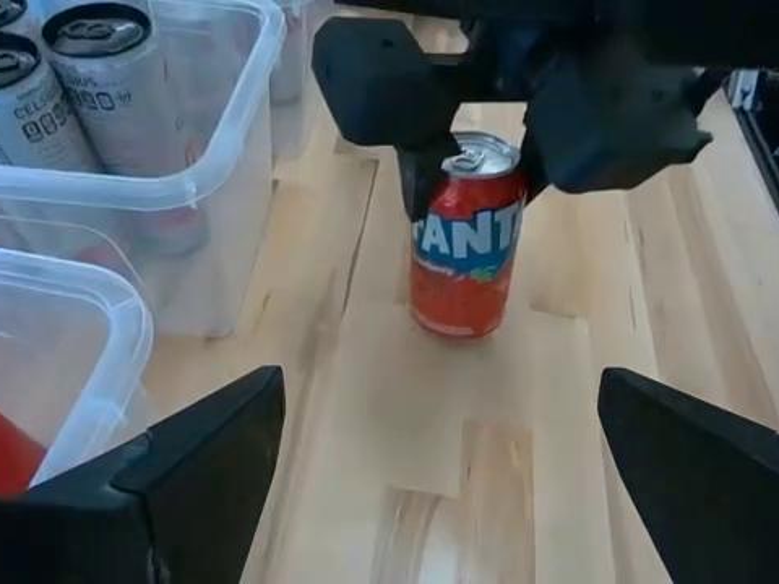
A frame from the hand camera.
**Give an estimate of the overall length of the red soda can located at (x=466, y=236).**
12.6 centimetres

